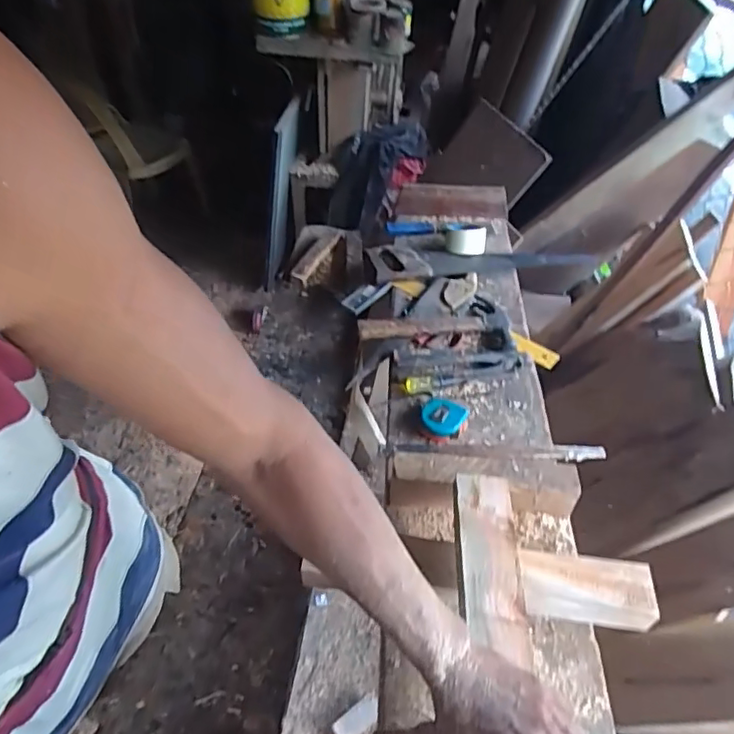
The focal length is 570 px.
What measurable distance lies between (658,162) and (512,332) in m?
0.886

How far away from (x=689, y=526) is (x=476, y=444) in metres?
0.583

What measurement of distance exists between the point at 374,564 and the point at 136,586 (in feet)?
1.038

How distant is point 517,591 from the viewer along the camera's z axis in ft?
2.049

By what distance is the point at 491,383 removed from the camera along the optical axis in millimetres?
976

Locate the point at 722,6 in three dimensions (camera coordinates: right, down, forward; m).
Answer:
(1.064, -1.079, 1.714)

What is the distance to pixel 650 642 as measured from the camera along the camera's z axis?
3.702 ft

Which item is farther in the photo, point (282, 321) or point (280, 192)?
point (280, 192)

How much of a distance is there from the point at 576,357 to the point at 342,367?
2.635ft

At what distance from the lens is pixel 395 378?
0.978 meters

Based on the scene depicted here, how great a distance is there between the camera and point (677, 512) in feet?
3.891

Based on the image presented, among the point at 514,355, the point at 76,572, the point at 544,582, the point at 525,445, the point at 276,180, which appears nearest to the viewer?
the point at 76,572

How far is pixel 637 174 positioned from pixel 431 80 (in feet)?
4.146

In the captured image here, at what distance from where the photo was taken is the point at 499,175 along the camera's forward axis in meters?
1.581

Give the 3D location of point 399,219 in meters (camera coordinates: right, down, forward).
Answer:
(0.075, -0.338, 1.314)

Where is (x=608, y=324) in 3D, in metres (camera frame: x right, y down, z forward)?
(0.673, -0.118, 1.597)

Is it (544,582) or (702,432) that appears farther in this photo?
(702,432)

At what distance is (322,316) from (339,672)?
0.839 m

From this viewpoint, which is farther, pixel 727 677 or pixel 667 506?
pixel 667 506

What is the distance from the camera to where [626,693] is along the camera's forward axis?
1.116m

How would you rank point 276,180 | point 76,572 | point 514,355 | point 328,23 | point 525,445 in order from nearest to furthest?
point 76,572 → point 525,445 → point 514,355 → point 328,23 → point 276,180

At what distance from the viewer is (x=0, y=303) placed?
22.3cm

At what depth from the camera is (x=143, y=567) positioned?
0.640 m
